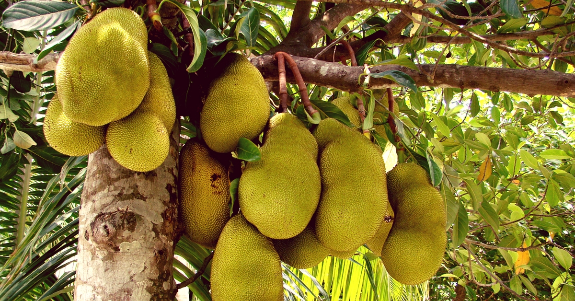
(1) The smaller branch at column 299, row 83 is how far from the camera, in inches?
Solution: It's 71.2 inches away.
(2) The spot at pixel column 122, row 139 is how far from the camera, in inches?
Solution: It's 53.6 inches away.
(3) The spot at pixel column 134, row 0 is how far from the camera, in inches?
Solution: It's 62.8 inches away.
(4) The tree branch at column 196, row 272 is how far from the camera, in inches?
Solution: It's 64.3 inches away.
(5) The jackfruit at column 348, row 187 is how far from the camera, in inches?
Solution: It's 61.2 inches away.
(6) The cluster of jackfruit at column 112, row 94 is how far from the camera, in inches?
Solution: It's 51.0 inches away.
